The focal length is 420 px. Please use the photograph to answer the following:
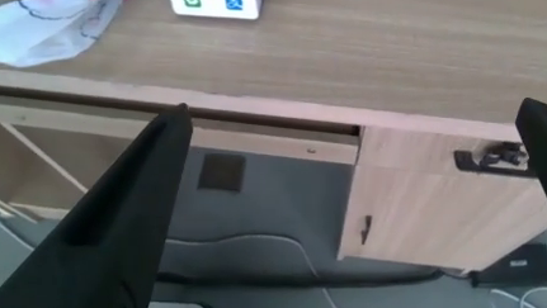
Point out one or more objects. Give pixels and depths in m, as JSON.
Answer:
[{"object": "bag", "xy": [4, 18], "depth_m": 0.386}, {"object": "black cabinet handle", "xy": [501, 157], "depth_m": 0.440}]

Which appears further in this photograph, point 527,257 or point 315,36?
point 527,257

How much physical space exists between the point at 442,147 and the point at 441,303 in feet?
2.252

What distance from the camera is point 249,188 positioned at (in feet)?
3.790

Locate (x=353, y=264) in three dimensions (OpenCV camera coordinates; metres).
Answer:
(0.203, 0.276, 1.045)

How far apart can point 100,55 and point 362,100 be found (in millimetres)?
277

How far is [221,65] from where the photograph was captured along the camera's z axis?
1.435 ft

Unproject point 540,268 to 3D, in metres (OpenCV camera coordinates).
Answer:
(0.666, 0.287, 0.985)

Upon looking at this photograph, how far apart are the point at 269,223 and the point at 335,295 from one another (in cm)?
24.6

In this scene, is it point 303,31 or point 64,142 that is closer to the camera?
point 303,31

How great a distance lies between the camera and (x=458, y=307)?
98.7 centimetres

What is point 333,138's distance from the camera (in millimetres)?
497

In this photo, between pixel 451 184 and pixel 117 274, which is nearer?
pixel 117 274

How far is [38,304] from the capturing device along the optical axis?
0.231 feet

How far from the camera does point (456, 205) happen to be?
609 mm

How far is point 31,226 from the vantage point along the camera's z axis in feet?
3.794

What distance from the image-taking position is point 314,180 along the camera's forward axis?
3.776 ft

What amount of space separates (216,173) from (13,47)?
779mm
